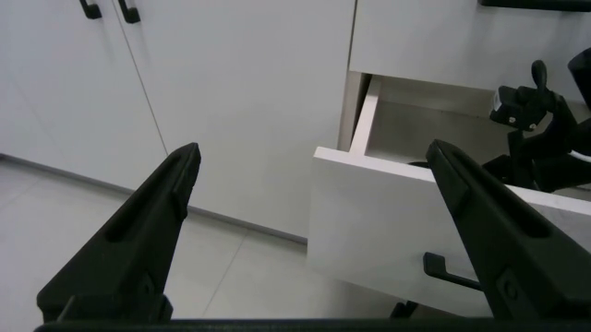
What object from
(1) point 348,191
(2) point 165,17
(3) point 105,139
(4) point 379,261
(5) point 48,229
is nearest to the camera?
(1) point 348,191

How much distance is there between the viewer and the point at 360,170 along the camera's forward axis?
291mm

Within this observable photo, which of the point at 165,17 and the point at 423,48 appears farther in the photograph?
the point at 165,17

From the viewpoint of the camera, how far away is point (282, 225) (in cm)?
68.2

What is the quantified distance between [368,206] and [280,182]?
11.91 inches

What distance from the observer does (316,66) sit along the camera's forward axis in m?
0.44

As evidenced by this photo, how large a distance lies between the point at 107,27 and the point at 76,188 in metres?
0.61

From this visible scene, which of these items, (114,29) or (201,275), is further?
(201,275)

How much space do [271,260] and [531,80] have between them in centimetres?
61.3

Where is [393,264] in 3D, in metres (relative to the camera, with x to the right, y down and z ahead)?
(0.123, 0.116, 0.368)

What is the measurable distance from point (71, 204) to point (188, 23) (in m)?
0.72

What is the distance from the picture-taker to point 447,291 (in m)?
0.36

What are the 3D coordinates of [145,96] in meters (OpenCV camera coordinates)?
(-0.280, -0.138, 0.572)

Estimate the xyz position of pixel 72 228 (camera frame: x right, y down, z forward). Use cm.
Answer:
(-60.4, 16.2, 82.3)

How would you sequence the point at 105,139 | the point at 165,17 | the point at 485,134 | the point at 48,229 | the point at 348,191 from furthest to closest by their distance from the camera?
the point at 48,229
the point at 105,139
the point at 485,134
the point at 165,17
the point at 348,191

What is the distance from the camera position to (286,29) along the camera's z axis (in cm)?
41.7

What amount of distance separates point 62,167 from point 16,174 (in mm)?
279

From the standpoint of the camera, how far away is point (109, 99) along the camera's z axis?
23.91 inches

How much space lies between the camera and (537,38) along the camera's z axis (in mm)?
340

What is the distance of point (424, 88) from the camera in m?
0.62

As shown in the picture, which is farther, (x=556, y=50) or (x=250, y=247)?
(x=250, y=247)

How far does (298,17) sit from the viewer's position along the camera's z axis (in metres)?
0.40

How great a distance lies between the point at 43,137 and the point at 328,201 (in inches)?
31.86
